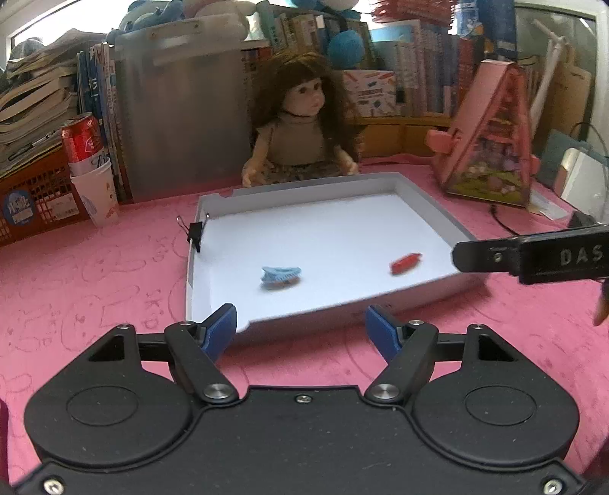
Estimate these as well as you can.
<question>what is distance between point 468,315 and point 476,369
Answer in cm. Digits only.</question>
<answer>21.0</answer>
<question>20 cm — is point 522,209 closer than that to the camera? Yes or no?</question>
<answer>no</answer>
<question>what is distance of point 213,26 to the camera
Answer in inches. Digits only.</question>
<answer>14.3</answer>
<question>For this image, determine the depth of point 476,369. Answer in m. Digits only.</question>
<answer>0.061</answer>
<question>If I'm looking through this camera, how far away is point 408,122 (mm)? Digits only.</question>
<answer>534</answer>
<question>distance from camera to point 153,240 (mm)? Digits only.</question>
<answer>346</answer>
